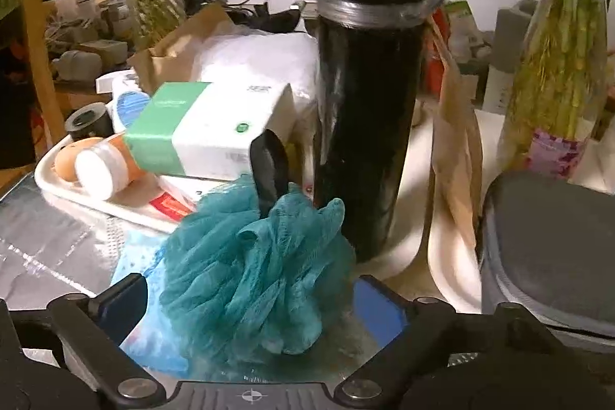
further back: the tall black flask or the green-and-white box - The green-and-white box.
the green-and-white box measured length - 14.2 centimeters.
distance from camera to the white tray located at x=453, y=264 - 26.5 centimeters.
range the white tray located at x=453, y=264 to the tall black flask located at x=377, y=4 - 20.4 centimeters.
